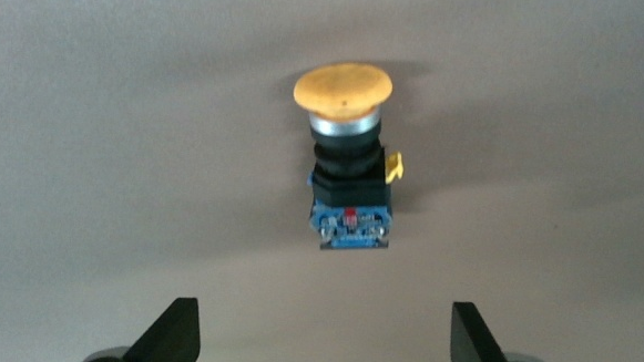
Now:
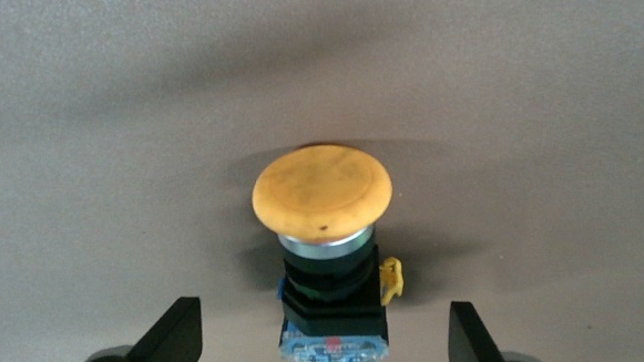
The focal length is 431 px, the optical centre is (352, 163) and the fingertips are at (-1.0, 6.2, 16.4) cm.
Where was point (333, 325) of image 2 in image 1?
[351, 196]
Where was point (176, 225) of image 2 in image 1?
[232, 135]
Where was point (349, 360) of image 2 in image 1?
[362, 232]
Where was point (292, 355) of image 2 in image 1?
[319, 227]
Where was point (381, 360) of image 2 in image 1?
[387, 234]
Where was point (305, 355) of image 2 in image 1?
[329, 227]
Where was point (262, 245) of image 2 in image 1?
[296, 148]
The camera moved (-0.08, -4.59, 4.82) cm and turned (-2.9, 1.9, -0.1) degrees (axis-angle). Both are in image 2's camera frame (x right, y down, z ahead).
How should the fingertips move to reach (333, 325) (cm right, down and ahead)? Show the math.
Match in image 1: (351, 196)
Lens distortion: small
With the camera's turn undone = (351, 196) rotated by (2.9, -1.9, 0.1) degrees = (337, 174)
Parallax in y = 174 - 325 = -151 px
Pixels from centre = 174 - 163 = 11 px
Depth = (focal length * move down - pixels from centre * move ahead) / parallax = (431 * (-4.59) - 11 * 4.82) / (-151) = (-1978.29 - 53.02) / (-151) = -2031.31 / (-151) = 13.5 cm
Right of the camera = (x - centre x) * depth / focal length = (333 - 352) * 13.5 / 431 = -0.6 cm
Down from the camera = (y - centre y) * depth / focal length = (325 - 163) * 13.5 / 431 = 5.1 cm
Offset = (right, down, depth) - fingertips = (-0.6, 5.1, 13.5) - (-1.0, 6.2, 16.4) = (0.4, -1.1, -2.9) cm
If I closed now, would that point be between the fingertips? maybe
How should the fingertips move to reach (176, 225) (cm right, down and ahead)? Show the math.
Match in image 1: (232, 135)
Lens distortion: small
With the camera's turn undone = (232, 135) rotated by (2.9, -1.9, 0.1) degrees = (216, 112)
Parallax in y = 112 - 225 = -113 px
Pixels from centre = 112 - 163 = -51 px
Depth = (focal length * move down - pixels from centre * move ahead) / parallax = (431 * (-4.59) - (-51) * 4.82) / (-113) = (-1978.29 - (-245.82)) / (-113) = -1732.47 / (-113) = 15.3 cm
Right of the camera = (x - centre x) * depth / focal length = (176 - 352) * 15.3 / 431 = -6.2 cm
Down from the camera = (y - centre y) * depth / focal length = (225 - 163) * 15.3 / 431 = 2.2 cm
Offset = (right, down, depth) - fingertips = (-6.2, 2.2, 15.3) - (-1.0, 6.2, 16.4) = (-5.2, -4.0, -1.1) cm
If I closed now, would that point be between the fingertips? no
